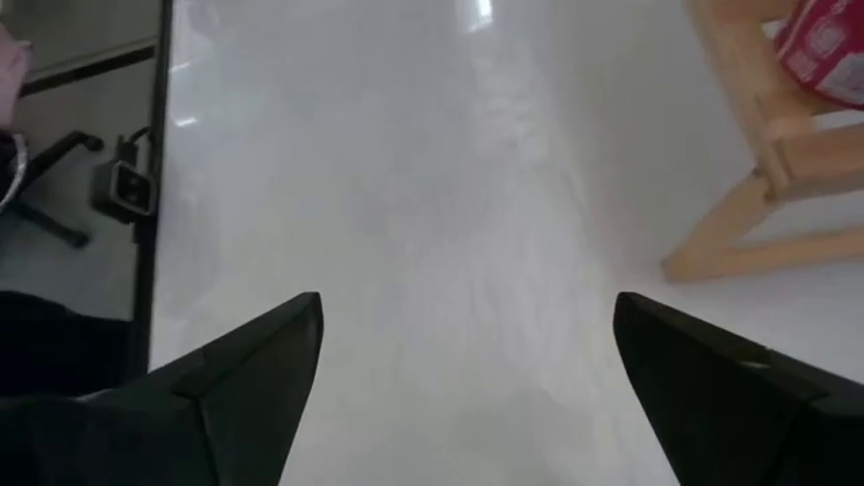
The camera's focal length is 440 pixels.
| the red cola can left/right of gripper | right |
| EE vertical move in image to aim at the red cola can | up |
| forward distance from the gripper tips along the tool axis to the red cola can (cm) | 9 |
